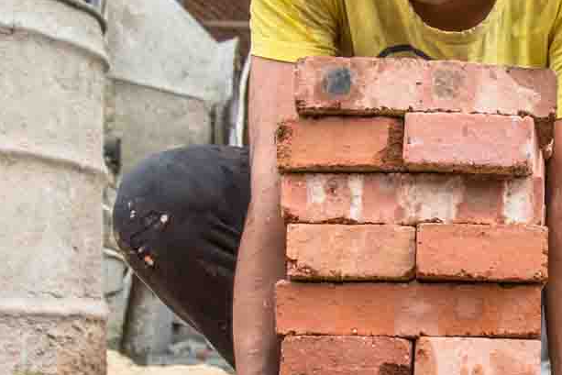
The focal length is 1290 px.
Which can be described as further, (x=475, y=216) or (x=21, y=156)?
(x=21, y=156)

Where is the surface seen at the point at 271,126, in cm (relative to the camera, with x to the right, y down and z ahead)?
(-1, -9, 192)

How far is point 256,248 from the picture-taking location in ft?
6.05

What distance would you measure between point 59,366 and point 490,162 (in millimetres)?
1797

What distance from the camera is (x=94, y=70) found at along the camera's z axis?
337 centimetres

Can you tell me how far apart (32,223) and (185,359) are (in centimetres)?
306

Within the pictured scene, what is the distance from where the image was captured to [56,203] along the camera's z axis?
3196 mm

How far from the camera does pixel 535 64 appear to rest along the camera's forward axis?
6.71ft

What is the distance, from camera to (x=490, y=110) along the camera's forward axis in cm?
166

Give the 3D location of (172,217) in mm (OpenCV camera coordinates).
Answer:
(-179, 50, 2157)

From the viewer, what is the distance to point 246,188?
2166 mm

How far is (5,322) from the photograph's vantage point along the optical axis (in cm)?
307

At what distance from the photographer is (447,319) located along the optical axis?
168cm

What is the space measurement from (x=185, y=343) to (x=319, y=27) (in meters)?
4.83

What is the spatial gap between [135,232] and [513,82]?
78 centimetres

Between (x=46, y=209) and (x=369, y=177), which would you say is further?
(x=46, y=209)

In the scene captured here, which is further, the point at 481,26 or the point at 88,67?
the point at 88,67

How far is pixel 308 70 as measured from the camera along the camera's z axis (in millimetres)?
1674

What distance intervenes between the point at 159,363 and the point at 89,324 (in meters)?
2.66

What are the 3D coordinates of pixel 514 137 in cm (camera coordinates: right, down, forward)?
(30, -6, 165)

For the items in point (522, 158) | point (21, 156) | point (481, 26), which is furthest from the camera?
point (21, 156)

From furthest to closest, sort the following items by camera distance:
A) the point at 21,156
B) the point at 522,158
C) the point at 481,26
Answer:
the point at 21,156 > the point at 481,26 > the point at 522,158

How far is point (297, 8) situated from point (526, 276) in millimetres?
611
